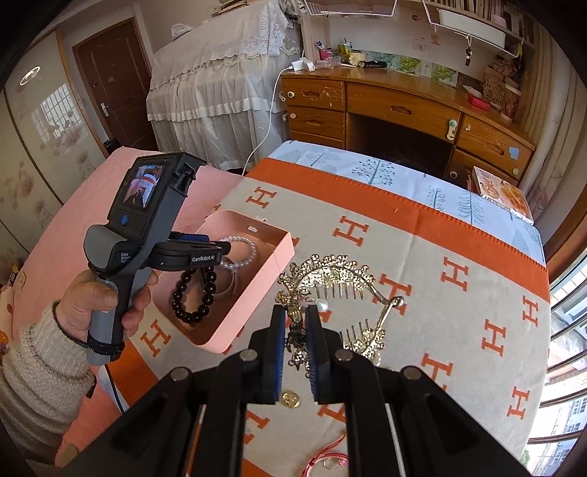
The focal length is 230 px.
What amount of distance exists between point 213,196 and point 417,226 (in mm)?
551

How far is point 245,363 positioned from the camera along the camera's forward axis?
7.1 centimetres

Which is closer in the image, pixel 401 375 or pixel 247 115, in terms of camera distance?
pixel 401 375

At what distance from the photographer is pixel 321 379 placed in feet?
0.22

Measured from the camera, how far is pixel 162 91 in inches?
49.21

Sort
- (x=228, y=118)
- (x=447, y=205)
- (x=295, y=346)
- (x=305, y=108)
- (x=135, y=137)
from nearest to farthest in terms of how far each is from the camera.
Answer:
(x=295, y=346)
(x=447, y=205)
(x=305, y=108)
(x=228, y=118)
(x=135, y=137)

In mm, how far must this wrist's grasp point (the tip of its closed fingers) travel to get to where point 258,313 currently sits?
158

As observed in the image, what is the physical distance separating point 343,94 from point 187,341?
1.02m

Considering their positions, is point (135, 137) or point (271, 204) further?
point (135, 137)

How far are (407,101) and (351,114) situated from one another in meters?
0.29

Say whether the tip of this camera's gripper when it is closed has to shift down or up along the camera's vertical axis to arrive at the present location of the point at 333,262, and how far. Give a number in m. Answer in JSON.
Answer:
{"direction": "up", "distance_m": 0.031}

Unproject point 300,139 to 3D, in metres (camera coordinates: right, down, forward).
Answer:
(0.032, -0.622, 1.128)

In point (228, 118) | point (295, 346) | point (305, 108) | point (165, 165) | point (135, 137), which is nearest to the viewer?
point (295, 346)

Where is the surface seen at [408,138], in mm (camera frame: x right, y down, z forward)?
(543, -545, 874)

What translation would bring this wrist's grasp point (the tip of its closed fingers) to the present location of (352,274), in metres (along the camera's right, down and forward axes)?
(0.035, -0.023, 0.006)

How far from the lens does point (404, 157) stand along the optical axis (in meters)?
1.05

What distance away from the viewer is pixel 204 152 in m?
1.45

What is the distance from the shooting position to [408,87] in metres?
0.62

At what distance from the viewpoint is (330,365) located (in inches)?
2.78

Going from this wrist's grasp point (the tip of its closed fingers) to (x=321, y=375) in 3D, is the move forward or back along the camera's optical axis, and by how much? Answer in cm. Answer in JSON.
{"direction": "back", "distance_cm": 6.2}

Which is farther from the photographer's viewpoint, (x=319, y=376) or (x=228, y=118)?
(x=228, y=118)

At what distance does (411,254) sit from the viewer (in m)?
0.29

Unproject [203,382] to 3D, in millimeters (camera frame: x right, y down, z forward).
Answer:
(-32, 46, 65)

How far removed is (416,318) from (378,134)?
1068 mm

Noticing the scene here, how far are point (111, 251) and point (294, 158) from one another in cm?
41.9

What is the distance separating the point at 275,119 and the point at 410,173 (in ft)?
3.17

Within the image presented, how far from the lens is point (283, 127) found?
116.1 cm
